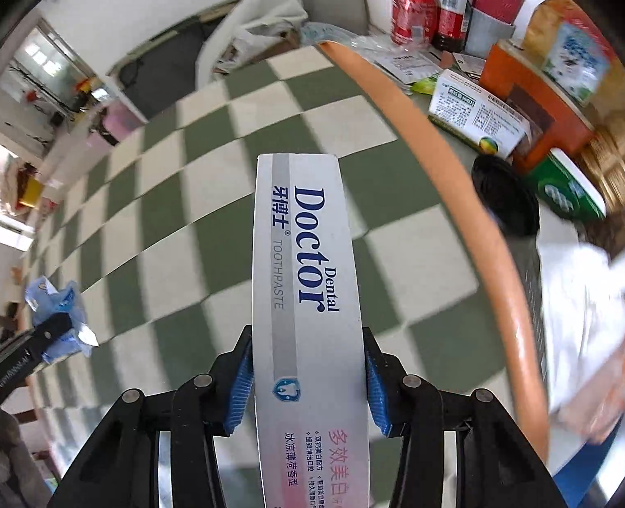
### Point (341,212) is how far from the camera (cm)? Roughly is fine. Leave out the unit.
13

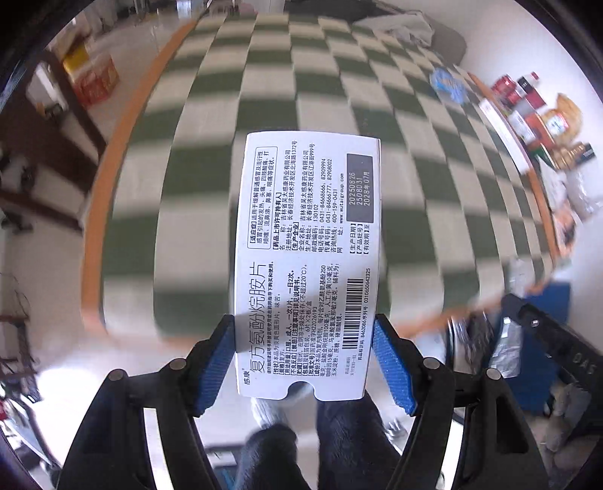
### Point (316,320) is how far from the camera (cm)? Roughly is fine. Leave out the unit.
12

